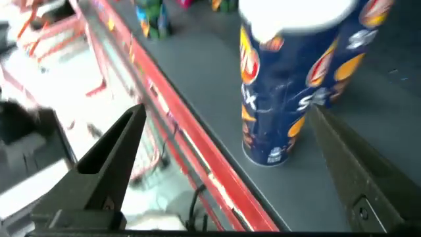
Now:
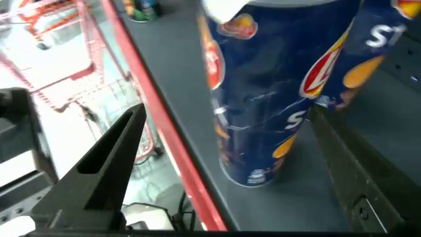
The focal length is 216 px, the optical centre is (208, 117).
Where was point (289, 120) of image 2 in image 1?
[300, 103]
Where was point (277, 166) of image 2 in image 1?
[290, 146]
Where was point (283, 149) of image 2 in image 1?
[295, 129]
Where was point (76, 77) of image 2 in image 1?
[92, 93]
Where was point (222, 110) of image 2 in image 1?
[253, 98]
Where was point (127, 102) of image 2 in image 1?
hidden
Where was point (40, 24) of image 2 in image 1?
[40, 48]
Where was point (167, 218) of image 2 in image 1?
[181, 223]
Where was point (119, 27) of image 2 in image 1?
[136, 46]
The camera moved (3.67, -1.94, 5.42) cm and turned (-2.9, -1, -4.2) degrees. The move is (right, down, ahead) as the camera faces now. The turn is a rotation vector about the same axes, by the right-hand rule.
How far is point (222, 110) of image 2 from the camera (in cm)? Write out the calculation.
Same point in image 1: (253, 98)
Lens distortion: small
Without the rotation = (253, 98) rotated by (2.9, 1, 4.2) degrees = (259, 90)
Parallax in x = 259 - 222 = 37 px
Pixels from centre = 259 - 208 = 51 px
Depth = (focal length * move right - pixels from centre * move ahead) / parallax = (216 * 3.67 - 51 * 5.42) / 37 = (792.72 - 276.42) / 37 = 516.3 / 37 = 14.0 cm
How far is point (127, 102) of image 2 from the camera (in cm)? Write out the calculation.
Same point in image 1: hidden, so can't triangulate
Estimated depth ~ 143.9 cm
